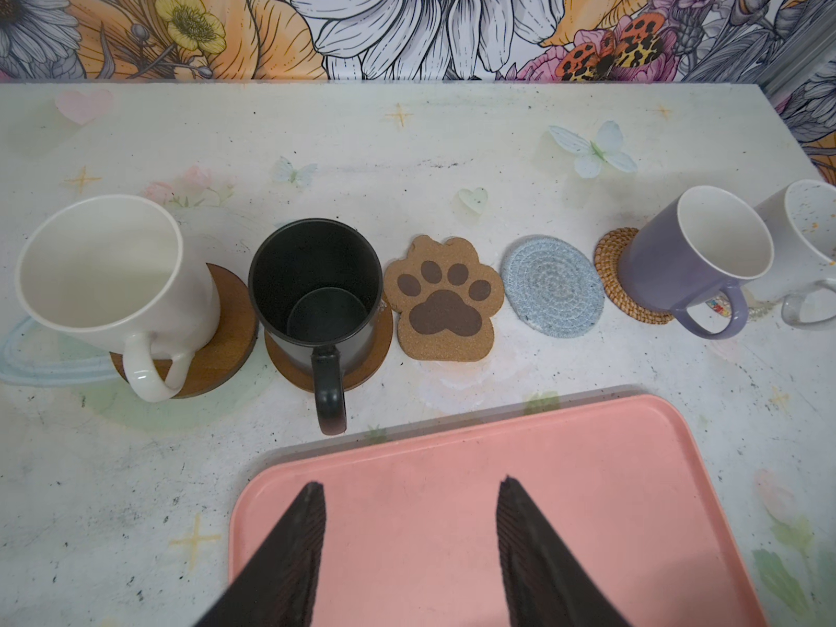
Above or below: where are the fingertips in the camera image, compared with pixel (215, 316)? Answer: below
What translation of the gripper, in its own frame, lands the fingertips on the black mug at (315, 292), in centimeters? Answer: 8.5 centimeters left, then 4.1 centimeters down, then 21.1 centimeters forward
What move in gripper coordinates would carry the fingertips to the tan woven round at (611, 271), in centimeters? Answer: 20.8 centimeters right, then 5.2 centimeters down, then 28.4 centimeters forward
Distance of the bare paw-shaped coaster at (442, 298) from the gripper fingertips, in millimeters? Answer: 245 millimeters
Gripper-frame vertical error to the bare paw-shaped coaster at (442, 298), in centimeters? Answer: 5.8 centimeters down
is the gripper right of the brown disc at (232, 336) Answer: yes
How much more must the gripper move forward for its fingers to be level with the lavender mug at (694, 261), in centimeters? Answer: 20.8 centimeters
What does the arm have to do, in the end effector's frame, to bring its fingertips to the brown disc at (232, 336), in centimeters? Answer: 14.9 centimeters left, then 6.5 centimeters down, then 18.3 centimeters forward
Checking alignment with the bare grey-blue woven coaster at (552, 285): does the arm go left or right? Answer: right
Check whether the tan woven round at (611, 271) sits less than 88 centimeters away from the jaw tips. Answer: yes
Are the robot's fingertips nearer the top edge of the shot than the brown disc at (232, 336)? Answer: no
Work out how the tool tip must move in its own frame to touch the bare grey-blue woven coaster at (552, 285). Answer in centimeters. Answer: 13.8 centimeters right, then 5.7 centimeters down, then 26.3 centimeters forward
